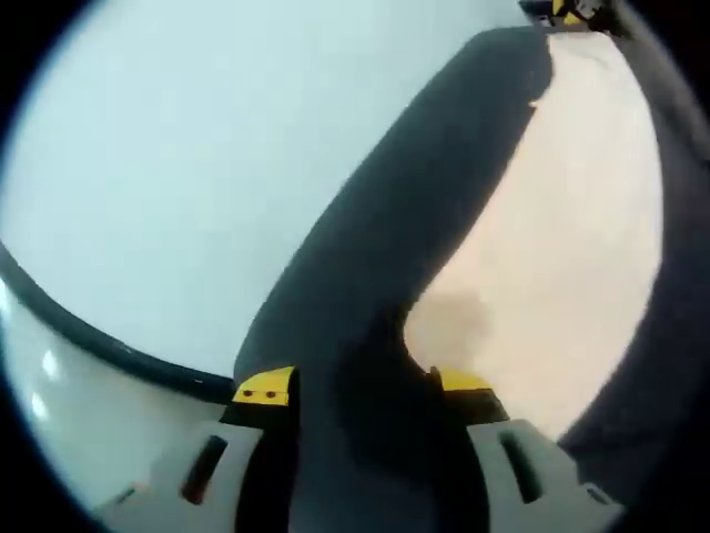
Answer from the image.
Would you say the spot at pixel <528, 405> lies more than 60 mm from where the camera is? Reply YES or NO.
YES

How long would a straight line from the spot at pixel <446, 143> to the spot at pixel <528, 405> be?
Approx. 335 mm

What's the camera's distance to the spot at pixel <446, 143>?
Approx. 298 mm

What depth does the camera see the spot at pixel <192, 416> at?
Approx. 333 mm

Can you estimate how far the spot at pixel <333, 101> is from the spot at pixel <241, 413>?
Approx. 472 mm

